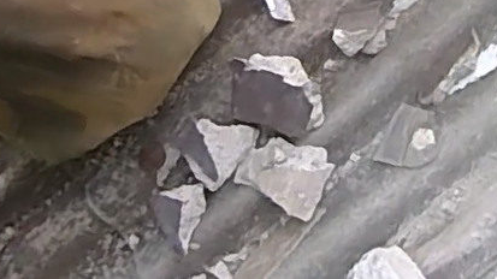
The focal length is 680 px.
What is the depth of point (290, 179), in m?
0.526
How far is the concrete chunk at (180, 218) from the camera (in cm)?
56.1
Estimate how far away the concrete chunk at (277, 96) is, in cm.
54.7
